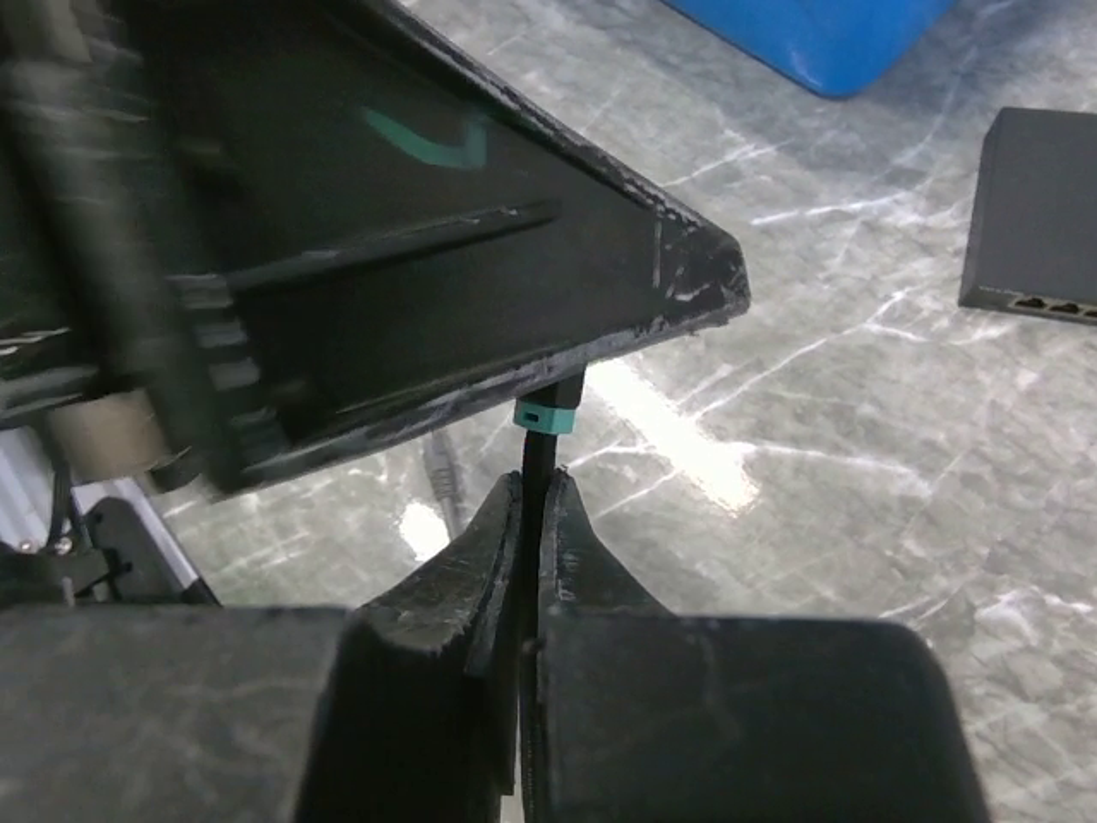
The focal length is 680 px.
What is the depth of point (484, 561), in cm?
9.4
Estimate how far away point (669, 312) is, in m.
0.109
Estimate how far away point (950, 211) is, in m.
0.351
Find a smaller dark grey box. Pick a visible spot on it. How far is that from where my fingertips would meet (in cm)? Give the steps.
Where the fingertips would meet: at (536, 492), depth ≈ 14.9 cm
Smaller dark grey box: at (1031, 264), depth ≈ 31.2 cm
Forward = object depth - fingertip depth = 31.2 - 14.9 = 16.3 cm
Right of the fingertips ≈ 22.5 cm
Down from the fingertips ≈ -8.5 cm
Straight-line distance = sqrt(forward^2 + right^2 + down^2) = sqrt(16.3^2 + 22.5^2 + (-8.5)^2) = 29.1 cm
